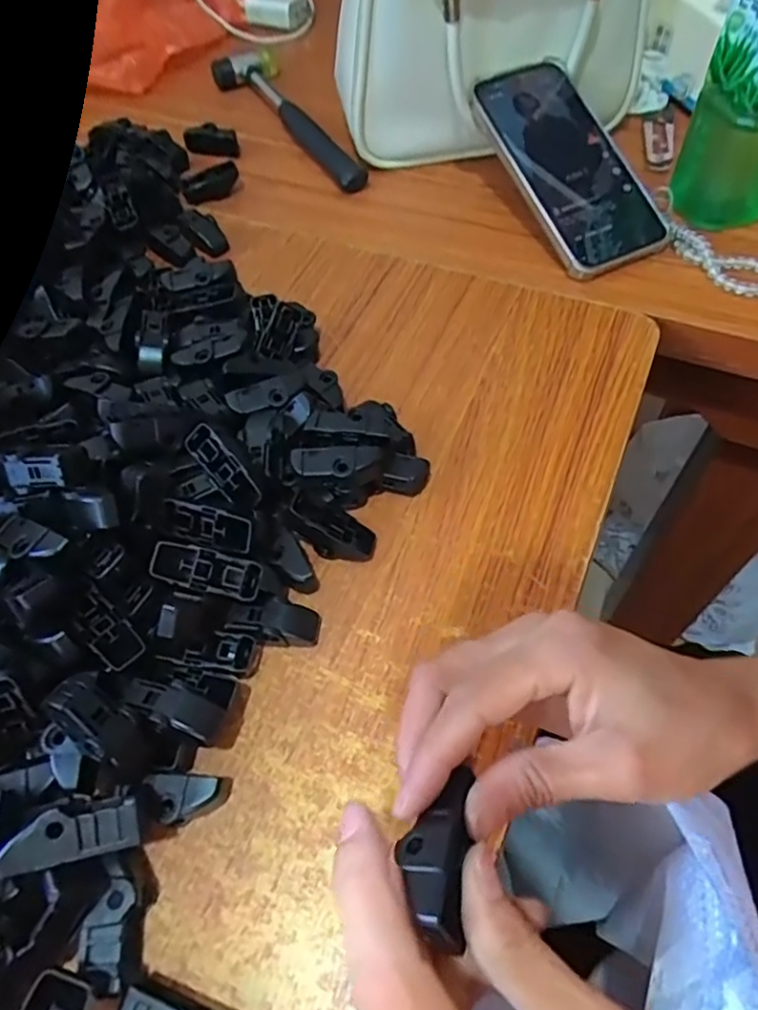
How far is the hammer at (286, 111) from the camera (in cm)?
56.9
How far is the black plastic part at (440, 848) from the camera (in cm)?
19.5
